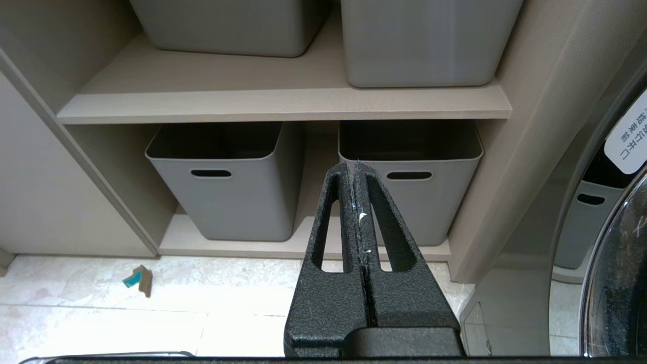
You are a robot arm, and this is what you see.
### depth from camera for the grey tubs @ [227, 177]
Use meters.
0.639 meters

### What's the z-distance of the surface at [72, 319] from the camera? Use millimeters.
752 millimeters

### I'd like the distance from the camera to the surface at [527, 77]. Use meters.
0.442 meters

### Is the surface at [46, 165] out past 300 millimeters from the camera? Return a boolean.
True

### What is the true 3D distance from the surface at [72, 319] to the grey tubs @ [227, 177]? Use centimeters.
52.7 centimeters

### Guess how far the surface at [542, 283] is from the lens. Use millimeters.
397 millimeters

